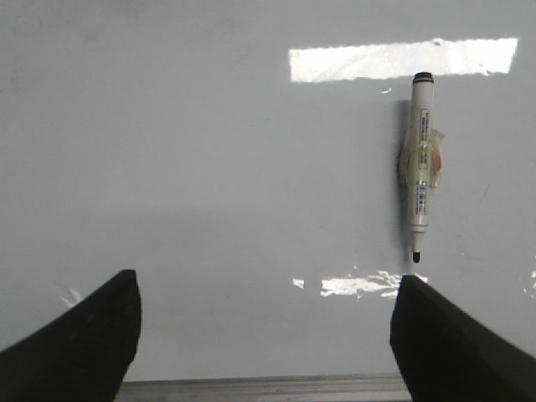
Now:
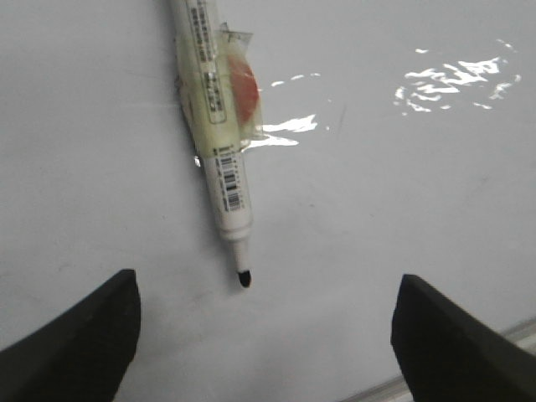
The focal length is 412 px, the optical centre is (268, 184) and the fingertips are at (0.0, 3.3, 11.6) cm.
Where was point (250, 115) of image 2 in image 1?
[436, 173]
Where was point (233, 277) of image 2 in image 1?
[407, 259]
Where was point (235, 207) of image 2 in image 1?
[422, 213]
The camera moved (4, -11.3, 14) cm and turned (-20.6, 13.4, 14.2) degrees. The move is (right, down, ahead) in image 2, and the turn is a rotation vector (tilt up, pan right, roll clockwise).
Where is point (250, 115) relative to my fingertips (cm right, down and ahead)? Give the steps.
In image 1: (436, 173)
Lens distortion: small
With the camera's turn undone = (436, 173) rotated by (20.6, -13.4, -14.2) degrees = (315, -8)
Shift in y = -8 - 115 = -123 px
Pixels from centre = -8 - 184 = -192 px
Depth = (focal length × move down - pixels from centre × move ahead) / shift = (412 × (-11.3) - (-192) × 14) / (-123) = (-4655.6 - (-2688)) / (-123) = -1967.6 / (-123) = 16.0 cm
Right of the camera = (x - centre x) × depth / focal length = (250 - 268) × 16.0 / 412 = -0.7 cm
Down from the camera = (y - centre y) × depth / focal length = (115 - 184) × 16.0 / 412 = -2.7 cm
Offset = (right, down, depth) - fingertips = (-0.7, -2.7, 16.0) - (0.0, 3.3, 11.6) = (-0.7, -6.0, 4.4) cm
Between the fingers? no
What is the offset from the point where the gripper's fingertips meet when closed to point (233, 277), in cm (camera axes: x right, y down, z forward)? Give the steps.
In image 1: (407, 259)
Lens distortion: small
With the camera's turn undone = (407, 259) rotated by (20.6, -13.4, -14.2) degrees = (302, 87)
Shift in y = 87 - 277 = -190 px
Pixels from centre = 87 - 184 = -97 px
Depth = (focal length × move down - pixels from centre × move ahead) / shift = (412 × (-11.3) - (-97) × 14) / (-190) = (-4655.6 - (-1358)) / (-190) = -3297.6 / (-190) = 17.4 cm
Right of the camera = (x - centre x) × depth / focal length = (233 - 268) × 17.4 / 412 = -1.5 cm
Down from the camera = (y - centre y) × depth / focal length = (277 - 184) × 17.4 / 412 = 3.9 cm
Offset = (right, down, depth) - fingertips = (-1.5, 3.9, 17.4) - (0.0, 3.3, 11.6) = (-1.5, 0.6, 5.8) cm
Between the fingers? no
